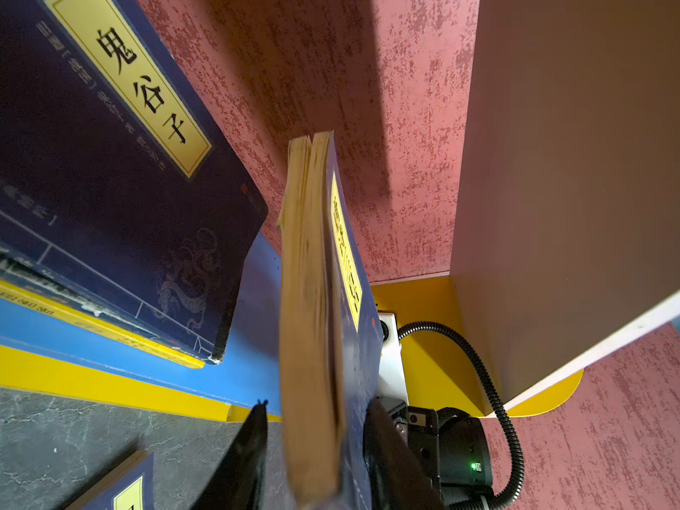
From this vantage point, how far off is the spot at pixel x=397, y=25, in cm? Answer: It's roughly 32.2 cm from the lens.
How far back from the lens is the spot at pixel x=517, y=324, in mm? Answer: I'd say 227 mm.
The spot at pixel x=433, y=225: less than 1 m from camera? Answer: Yes
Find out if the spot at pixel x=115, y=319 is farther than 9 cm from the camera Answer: Yes
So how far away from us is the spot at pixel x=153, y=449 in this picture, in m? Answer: 0.331 m.
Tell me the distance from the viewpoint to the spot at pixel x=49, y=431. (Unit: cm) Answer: Roughly 23.3 cm from the viewpoint.
